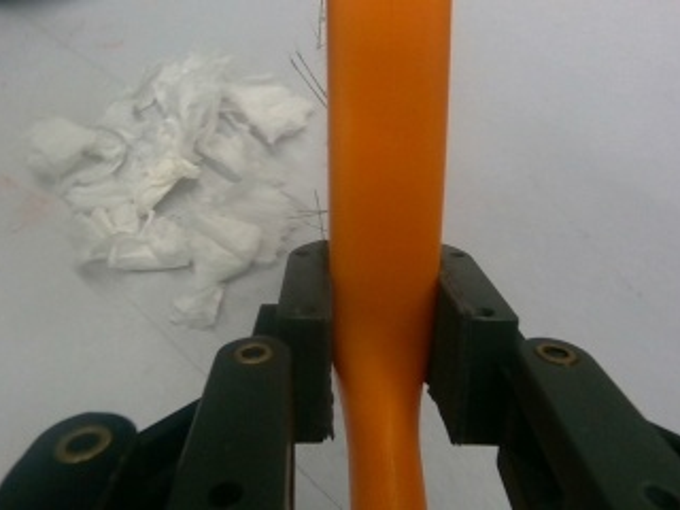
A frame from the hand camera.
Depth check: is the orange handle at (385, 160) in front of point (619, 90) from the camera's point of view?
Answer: yes
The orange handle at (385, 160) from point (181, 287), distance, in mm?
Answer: 159 mm
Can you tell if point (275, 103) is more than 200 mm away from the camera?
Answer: yes
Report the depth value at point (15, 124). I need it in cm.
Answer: 28.6 cm
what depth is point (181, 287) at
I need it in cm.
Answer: 21.5 cm
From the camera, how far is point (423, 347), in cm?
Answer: 9.2 cm
